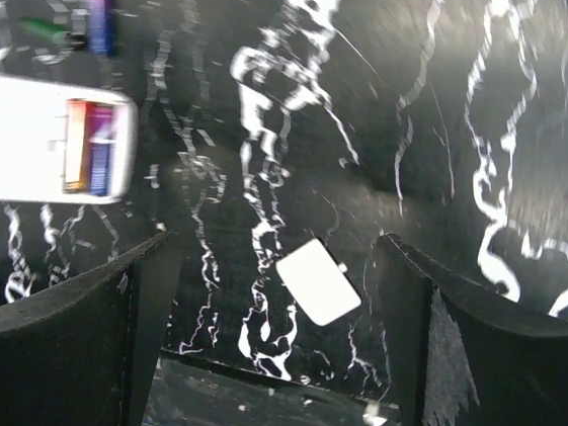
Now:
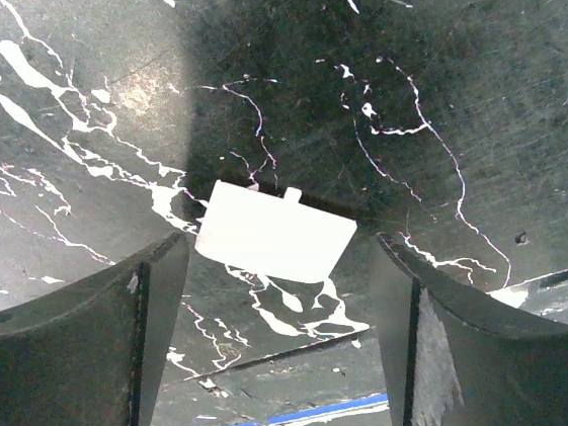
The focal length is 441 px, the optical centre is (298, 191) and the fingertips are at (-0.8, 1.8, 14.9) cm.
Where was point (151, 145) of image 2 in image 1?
[284, 204]
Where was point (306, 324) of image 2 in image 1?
[259, 352]
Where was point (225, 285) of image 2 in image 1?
[242, 295]
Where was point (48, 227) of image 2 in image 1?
[195, 202]
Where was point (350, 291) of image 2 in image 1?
[300, 346]
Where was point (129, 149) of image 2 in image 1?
[272, 198]
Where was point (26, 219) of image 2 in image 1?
[191, 191]
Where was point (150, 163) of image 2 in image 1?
[274, 210]
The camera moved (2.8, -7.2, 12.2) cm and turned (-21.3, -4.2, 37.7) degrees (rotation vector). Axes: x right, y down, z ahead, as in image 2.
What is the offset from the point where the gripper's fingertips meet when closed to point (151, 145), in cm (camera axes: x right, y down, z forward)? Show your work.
Match in image 1: (284, 204)
Lens distortion: small
Corrected for the turn = (284, 204) rotated by (21.3, 4.2, -37.7) degrees = (271, 42)
Parallax in x = 271 − 151 = 120 px
Pixels from centre = 271 − 298 = -27 px
Depth = (focal length × move right − pixels from centre × move ahead) ÷ parallax = (441 × 2.8 − (-27) × 12.2) ÷ 120 = (1234.8 − (-329.4)) ÷ 120 = 1564.2 ÷ 120 = 13.0 cm
Right of the camera = (x − centre x) × depth ÷ focal length = (151 − 298) × 13.0 ÷ 441 = -4.3 cm
Down from the camera = (y − centre y) × depth ÷ focal length = (145 − 191) × 13.0 ÷ 441 = -1.4 cm
Offset = (right, down, depth) − fingertips = (-4.3, -1.4, 13.0) − (-0.8, 1.8, 14.9) = (-3.5, -3.2, -1.9) cm
Is that point where the fingertips would close? no
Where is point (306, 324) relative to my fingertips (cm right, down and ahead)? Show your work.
Match in image 1: (259, 352)
Lens distortion: small
Corrected for the turn = (259, 352) rotated by (21.3, 4.2, -37.7) degrees = (341, 173)
Parallax in y = 173 − 324 = -151 px
Pixels from centre = 173 − 191 = -18 px
Depth = (focal length × move down − pixels from centre × move ahead) ÷ parallax = (441 × (-7.2) − (-18) × 12.2) ÷ (-151) = (-3175.2 − (-219.6)) ÷ (-151) = -2955.6 ÷ (-151) = 19.6 cm
Right of the camera = (x − centre x) × depth ÷ focal length = (306 − 298) × 19.6 ÷ 441 = 0.4 cm
Down from the camera = (y − centre y) × depth ÷ focal length = (324 − 191) × 19.6 ÷ 441 = 5.9 cm
Offset = (right, down, depth) − fingertips = (0.4, 5.9, 19.6) − (-0.8, 1.8, 14.9) = (1.2, 4.1, 4.7) cm
Is that point where the fingertips would close? no
